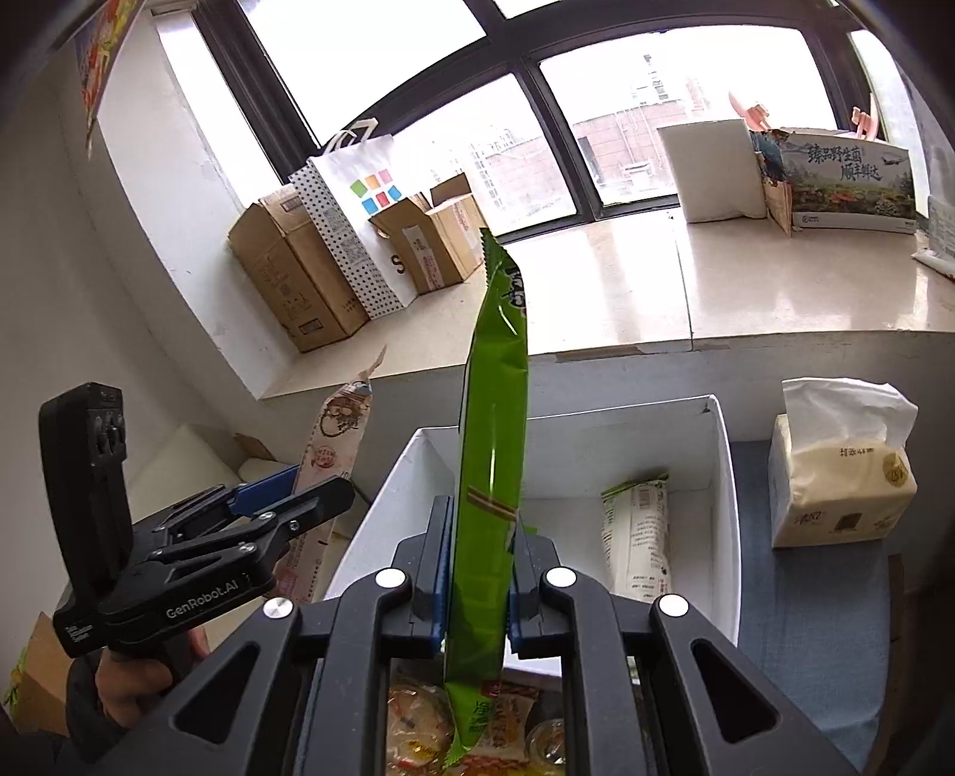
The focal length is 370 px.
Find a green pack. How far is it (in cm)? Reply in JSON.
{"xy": [495, 378], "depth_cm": 8.3}
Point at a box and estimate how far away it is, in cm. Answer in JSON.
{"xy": [273, 238], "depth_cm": 64.5}
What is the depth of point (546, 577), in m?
0.075
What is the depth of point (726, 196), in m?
0.415
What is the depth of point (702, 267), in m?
0.366
